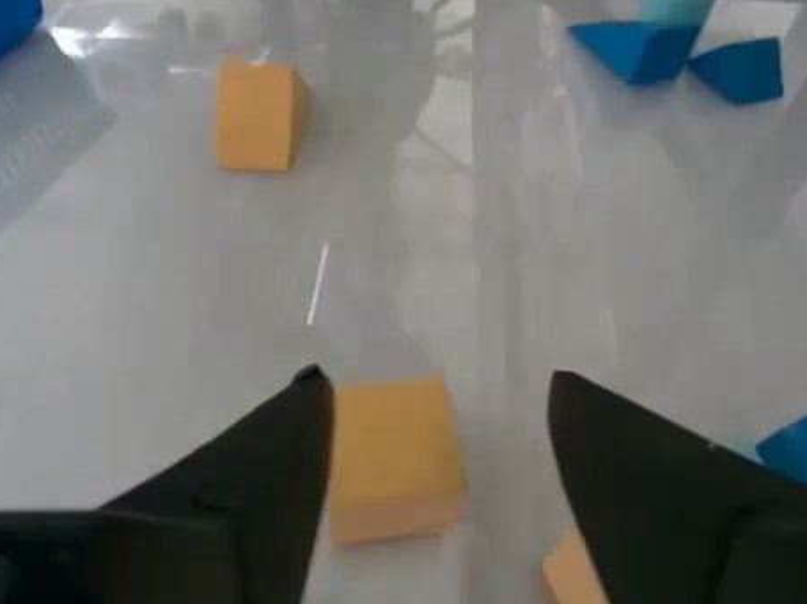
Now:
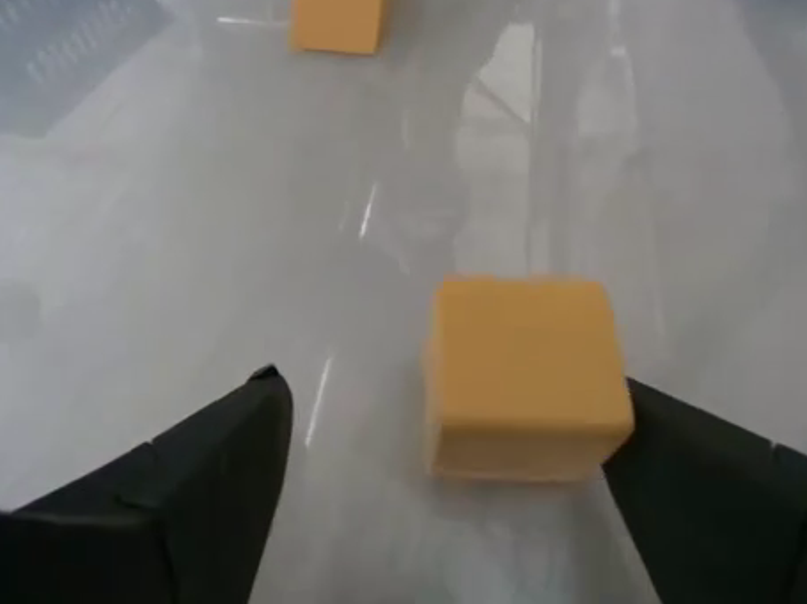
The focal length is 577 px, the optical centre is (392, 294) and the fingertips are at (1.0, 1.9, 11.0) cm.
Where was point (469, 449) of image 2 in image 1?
[355, 520]
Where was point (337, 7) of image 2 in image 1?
[254, 132]
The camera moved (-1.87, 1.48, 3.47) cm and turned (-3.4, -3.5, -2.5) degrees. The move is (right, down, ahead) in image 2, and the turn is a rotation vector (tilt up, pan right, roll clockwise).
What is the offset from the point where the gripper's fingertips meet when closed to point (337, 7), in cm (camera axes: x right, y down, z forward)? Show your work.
Match in image 1: (254, 132)
Lens distortion: small
With the camera's turn undone = (254, 132) rotated by (3.4, 3.5, 2.5) degrees = (296, 91)
Disparity in y = 91 - 7 = 84 px
Pixels from centre = 91 - 294 = -203 px
Depth = (focal length · move down - pixels from centre · move ahead) / disparity = (577 · 1.48 - (-203) · 3.47) / 84 = (853.96 - (-704.41)) / 84 = 1558.37 / 84 = 18.6 cm
Right of the camera = (x - centre x) · depth / focal length = (337 - 392) · 18.6 / 577 = -1.8 cm
Down from the camera = (y - centre y) · depth / focal length = (7 - 294) · 18.6 / 577 = -9.3 cm
From the fingertips = (right, down, depth) - fingertips = (-1.8, -9.3, 18.6) - (1.0, 1.9, 11.0) = (-2.8, -11.2, 7.6) cm
If I closed now, would that point be between the fingertips? no
